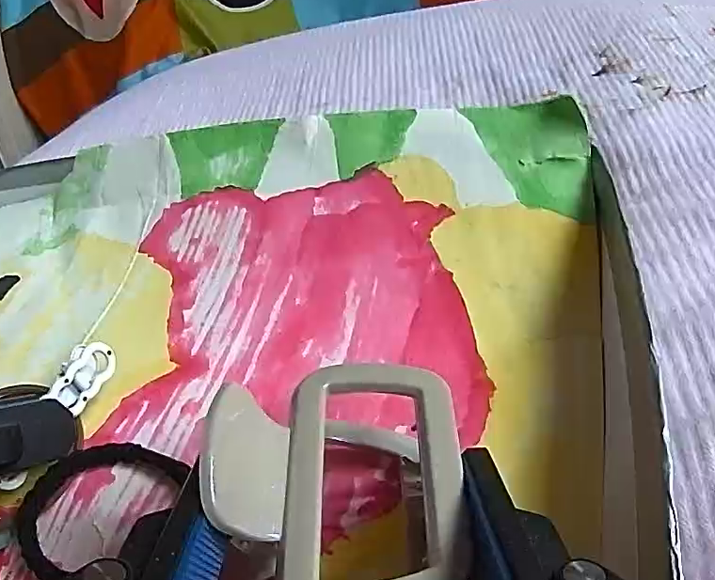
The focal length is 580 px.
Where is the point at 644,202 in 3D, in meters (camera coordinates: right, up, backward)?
(0.107, 0.033, -0.195)

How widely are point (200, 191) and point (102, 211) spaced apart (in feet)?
0.198

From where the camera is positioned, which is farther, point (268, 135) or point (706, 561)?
point (268, 135)

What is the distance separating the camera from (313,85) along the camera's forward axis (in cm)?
34.7

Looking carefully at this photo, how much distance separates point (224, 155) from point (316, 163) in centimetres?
4.5

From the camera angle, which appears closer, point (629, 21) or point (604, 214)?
point (604, 214)

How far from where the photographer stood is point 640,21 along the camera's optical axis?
0.976ft

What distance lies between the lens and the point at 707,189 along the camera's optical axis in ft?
0.614

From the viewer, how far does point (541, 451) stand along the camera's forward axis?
5.38 inches

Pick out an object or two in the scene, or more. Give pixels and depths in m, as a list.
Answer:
- tray (629, 294): 0.141 m

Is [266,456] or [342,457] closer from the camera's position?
[266,456]

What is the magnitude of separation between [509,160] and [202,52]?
111.6 centimetres

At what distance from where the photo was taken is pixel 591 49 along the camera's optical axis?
292 millimetres

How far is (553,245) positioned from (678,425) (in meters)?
0.076

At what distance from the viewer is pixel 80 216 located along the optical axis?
269 millimetres

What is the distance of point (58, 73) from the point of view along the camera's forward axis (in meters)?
1.171

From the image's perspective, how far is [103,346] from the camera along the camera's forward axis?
20.0 centimetres

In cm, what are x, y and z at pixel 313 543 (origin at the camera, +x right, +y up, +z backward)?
(-0.7, -4.1, -8.7)
